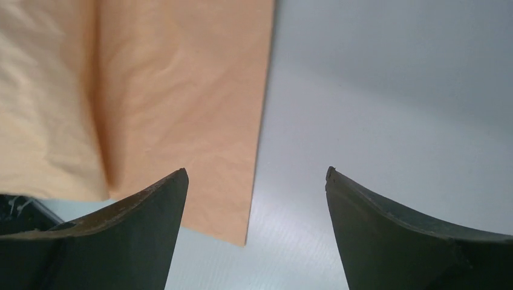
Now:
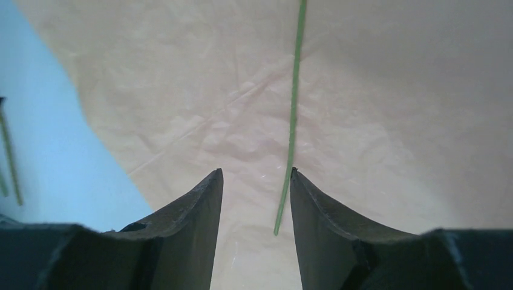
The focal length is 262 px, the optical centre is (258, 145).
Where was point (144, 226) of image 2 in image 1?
on the gripper
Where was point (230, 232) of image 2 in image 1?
[218, 243]
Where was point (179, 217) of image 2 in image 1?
on the gripper
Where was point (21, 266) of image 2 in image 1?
on the gripper
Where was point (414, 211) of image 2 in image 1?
hidden
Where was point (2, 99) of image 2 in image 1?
hidden
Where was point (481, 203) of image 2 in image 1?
hidden
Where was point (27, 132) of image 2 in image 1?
hidden
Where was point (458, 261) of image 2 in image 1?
on the gripper
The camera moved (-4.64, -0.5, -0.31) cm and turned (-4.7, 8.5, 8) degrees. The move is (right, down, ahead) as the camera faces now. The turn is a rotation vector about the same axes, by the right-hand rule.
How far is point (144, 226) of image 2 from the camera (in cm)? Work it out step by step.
In image 1: it moves with the camera, so can't triangulate
Depth by eye ≈ 7.2 cm
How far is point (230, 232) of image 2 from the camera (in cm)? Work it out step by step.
In image 1: (218, 243)
Lens distortion: small
Without the rotation = (218, 243) rotated by (4.7, -8.5, -8) degrees = (192, 229)
Shift in x = 192 - 230 = -38 px
Pixels from centre = 192 - 258 = -66 px
Depth = (focal length × move right - pixels from centre × move ahead) / shift = (262 × (-4.64) - (-66) × (-0.31)) / (-38) = (-1215.68 - 20.46) / (-38) = -1236.14 / (-38) = 32.5 cm
